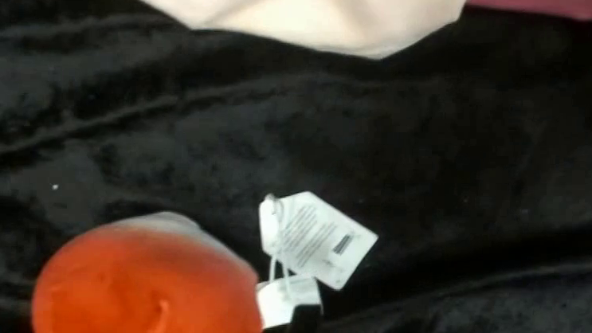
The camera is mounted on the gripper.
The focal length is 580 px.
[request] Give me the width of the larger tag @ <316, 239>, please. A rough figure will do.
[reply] Approx. 0.04 meters
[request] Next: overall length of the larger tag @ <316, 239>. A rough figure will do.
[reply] Approx. 0.05 meters
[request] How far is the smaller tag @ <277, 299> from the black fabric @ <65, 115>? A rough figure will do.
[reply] Approx. 0.11 meters
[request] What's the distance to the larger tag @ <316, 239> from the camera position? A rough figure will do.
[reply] Approx. 0.27 meters
